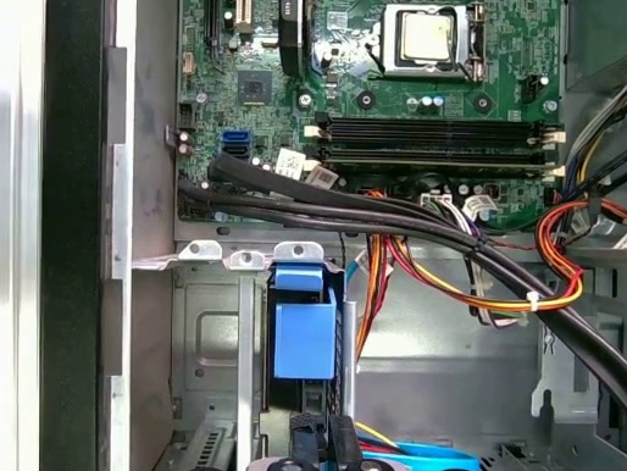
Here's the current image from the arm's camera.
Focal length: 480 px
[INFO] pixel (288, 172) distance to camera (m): 0.24
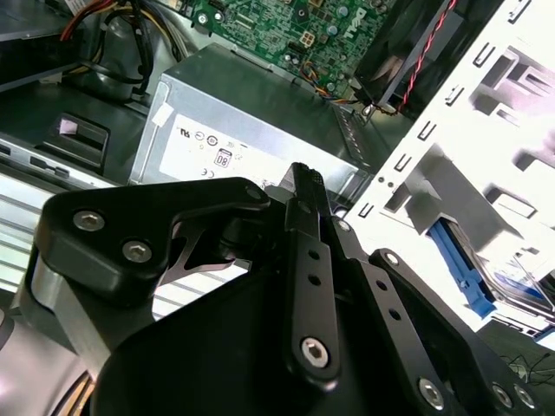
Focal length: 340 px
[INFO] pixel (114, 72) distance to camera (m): 0.33
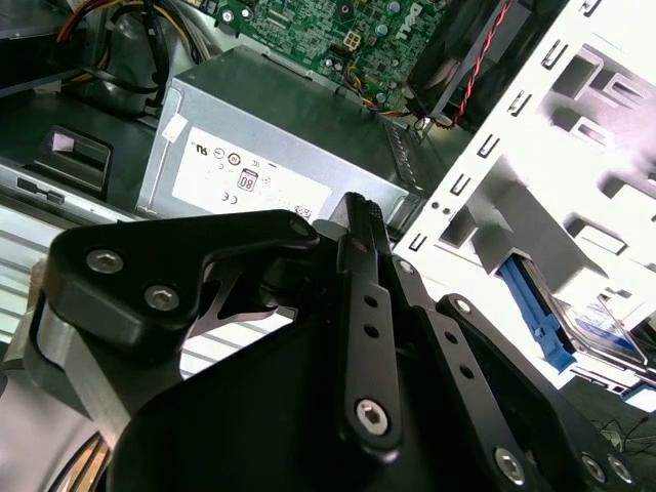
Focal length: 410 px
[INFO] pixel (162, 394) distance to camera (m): 0.06
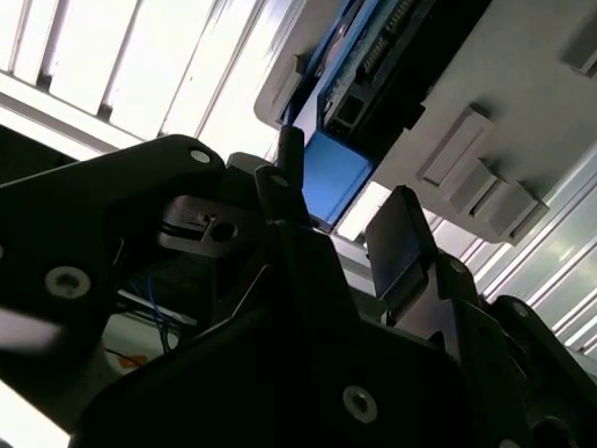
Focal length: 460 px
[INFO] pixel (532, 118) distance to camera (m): 0.29
